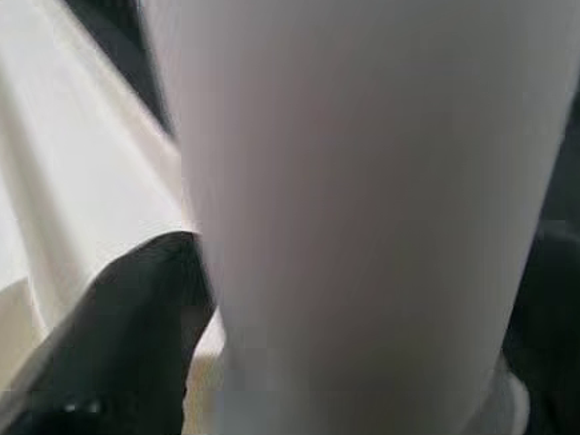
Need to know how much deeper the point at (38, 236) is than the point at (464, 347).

5.1 inches

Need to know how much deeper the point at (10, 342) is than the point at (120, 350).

3.3 inches

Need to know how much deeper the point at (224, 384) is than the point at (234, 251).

0.8 inches

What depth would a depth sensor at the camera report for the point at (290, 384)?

2.6 inches

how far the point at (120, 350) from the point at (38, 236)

5.6 inches

